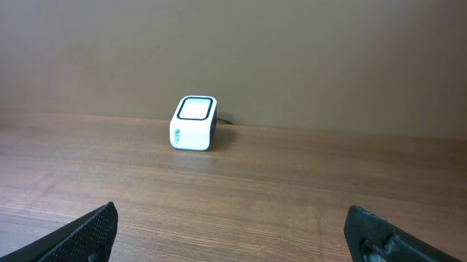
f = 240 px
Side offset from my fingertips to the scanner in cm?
8.1 to the left
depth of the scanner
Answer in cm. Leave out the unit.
50.2
